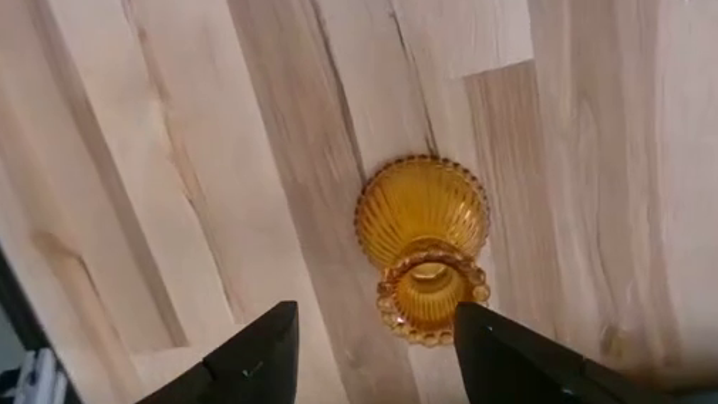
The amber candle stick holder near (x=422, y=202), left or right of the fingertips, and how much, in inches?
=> Right 1.1 in
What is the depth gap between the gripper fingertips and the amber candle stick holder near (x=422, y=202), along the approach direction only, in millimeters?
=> 113 mm
